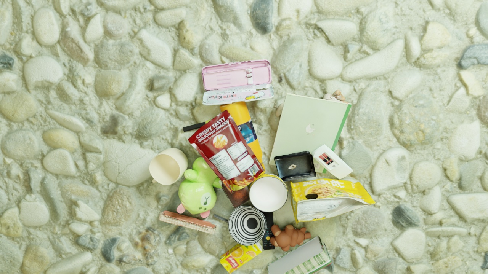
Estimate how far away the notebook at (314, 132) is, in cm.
101.5
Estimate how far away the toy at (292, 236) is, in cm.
111.4
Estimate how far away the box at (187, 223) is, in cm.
110.7
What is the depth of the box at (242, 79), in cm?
100.5
